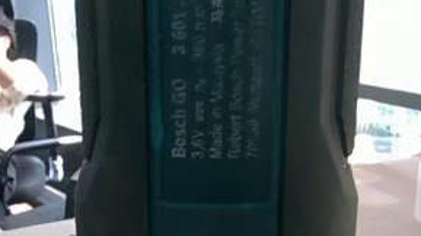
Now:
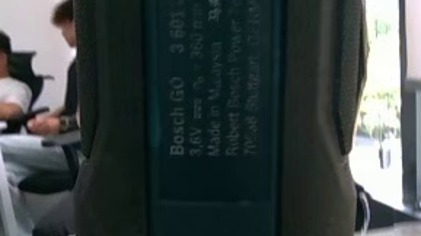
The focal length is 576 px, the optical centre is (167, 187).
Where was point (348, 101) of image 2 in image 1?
on the gripper
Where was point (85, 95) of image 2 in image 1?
on the gripper
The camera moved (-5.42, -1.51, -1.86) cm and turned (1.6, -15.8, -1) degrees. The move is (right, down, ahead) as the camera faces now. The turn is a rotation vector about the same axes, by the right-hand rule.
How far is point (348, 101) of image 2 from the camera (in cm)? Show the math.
Match in image 1: it moves with the camera, so can't triangulate
Estimated depth ≈ 6.8 cm
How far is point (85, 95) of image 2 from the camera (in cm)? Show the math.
Match in image 1: it moves with the camera, so can't triangulate
Estimated depth ≈ 6.9 cm
